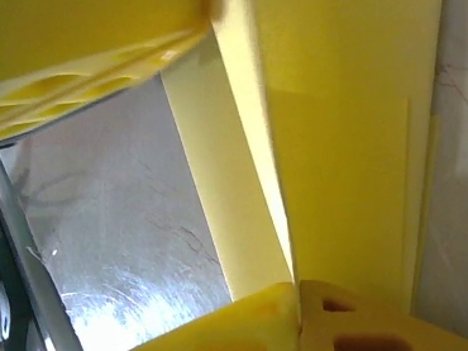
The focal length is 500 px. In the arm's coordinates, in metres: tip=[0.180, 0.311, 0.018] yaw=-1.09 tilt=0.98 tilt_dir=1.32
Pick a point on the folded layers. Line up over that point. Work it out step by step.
Folded layers: pixel (349, 43)
Going straight down, the gripper lands at: (333, 302)
Gap right in the picture ≈ 0.013 m
Gap up in the picture ≈ 0.049 m
Picture right, in the arm's axes = (cos(yaw), sin(yaw)) = (cos(-1.09), sin(-1.09)) = (0.462, -0.887)
Picture up, in the arm's axes = (-sin(yaw), cos(yaw)) = (0.887, 0.462)
Move = gap right × picture right + gap up × picture up = 0.013 × (0.462, -0.887) + 0.049 × (0.887, 0.462) = (0.049, 0.011) m
Target = tip + move = (0.180, 0.311) + (0.049, 0.011) = (0.229, 0.322) m
Distance to move = √(0.049² + 0.011²) = 0.050 m
Lined up to begin with (within 0.02 m)? 0.050 ≥ 0.02, so no
